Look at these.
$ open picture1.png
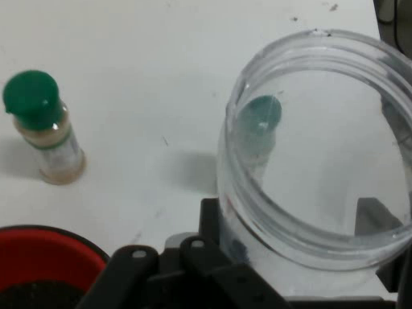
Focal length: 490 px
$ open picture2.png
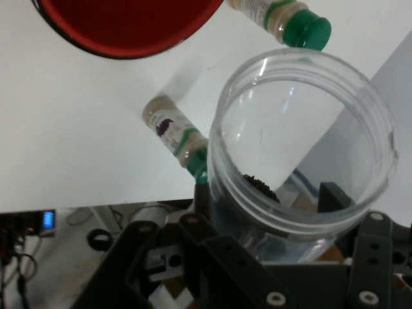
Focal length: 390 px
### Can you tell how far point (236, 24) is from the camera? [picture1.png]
about 0.511 m

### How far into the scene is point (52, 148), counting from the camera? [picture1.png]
about 0.363 m

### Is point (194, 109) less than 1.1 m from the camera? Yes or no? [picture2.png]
yes

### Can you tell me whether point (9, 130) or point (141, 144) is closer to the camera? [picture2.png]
point (9, 130)

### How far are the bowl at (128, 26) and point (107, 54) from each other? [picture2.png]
about 0.034 m

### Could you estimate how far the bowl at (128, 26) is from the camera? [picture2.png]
about 0.277 m

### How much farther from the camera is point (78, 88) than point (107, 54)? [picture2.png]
about 0.083 m

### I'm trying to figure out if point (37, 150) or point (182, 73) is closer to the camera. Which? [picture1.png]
point (37, 150)

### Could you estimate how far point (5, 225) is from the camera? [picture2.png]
about 0.683 m

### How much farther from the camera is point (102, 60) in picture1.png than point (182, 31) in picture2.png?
0.194 m

